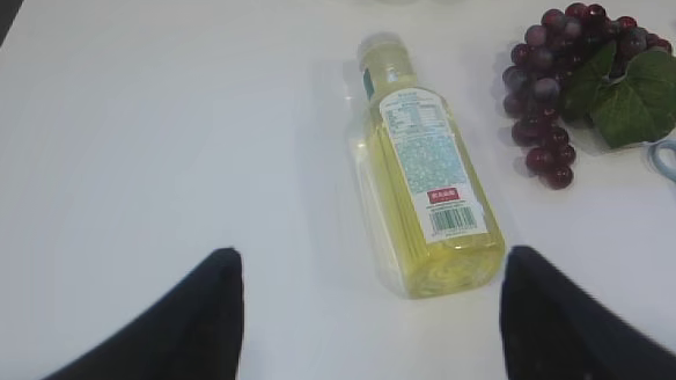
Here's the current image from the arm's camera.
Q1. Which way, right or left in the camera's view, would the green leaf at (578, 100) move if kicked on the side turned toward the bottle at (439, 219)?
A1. right

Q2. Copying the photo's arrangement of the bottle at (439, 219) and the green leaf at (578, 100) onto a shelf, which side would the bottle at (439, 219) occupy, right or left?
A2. left

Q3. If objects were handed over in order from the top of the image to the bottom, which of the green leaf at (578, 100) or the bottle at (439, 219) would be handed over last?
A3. the bottle

